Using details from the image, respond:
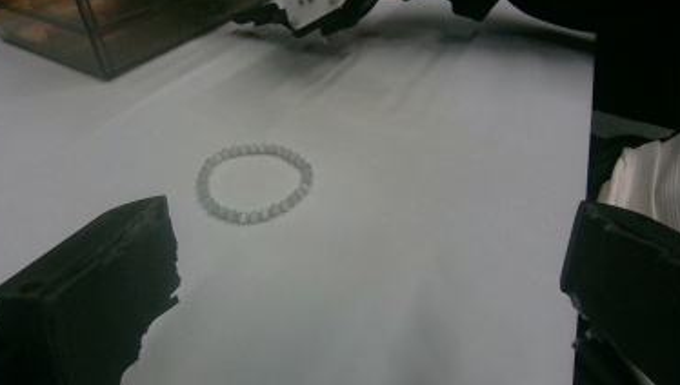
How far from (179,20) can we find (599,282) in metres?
0.357

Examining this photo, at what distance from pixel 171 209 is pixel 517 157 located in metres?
0.215

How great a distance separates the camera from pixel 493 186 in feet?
0.780

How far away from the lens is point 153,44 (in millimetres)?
318

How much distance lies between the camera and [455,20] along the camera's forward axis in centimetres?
42.8

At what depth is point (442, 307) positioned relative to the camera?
6.93 inches

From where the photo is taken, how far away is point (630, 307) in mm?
72

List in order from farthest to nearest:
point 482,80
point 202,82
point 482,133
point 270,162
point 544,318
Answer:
point 482,80, point 202,82, point 482,133, point 270,162, point 544,318

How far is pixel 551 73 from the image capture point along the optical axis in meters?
0.354

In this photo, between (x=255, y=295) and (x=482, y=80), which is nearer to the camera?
(x=255, y=295)

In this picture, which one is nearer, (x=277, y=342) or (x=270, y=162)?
(x=277, y=342)

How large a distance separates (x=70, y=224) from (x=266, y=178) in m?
0.102

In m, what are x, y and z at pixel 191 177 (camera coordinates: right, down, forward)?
(-0.085, -0.009, 0.225)

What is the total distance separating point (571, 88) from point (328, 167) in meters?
0.236

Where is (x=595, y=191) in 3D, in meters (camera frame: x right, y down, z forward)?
(0.194, -0.001, 0.302)

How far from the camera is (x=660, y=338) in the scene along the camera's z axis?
66 millimetres

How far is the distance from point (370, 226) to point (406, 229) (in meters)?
0.019

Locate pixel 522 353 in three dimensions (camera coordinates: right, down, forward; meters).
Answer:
(0.076, 0.067, 0.164)

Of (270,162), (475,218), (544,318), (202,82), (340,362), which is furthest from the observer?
(202,82)

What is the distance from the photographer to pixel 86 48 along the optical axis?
281 mm

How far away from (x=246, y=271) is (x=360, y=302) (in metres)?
0.055

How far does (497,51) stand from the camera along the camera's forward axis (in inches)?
14.86

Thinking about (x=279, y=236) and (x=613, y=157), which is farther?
(x=613, y=157)
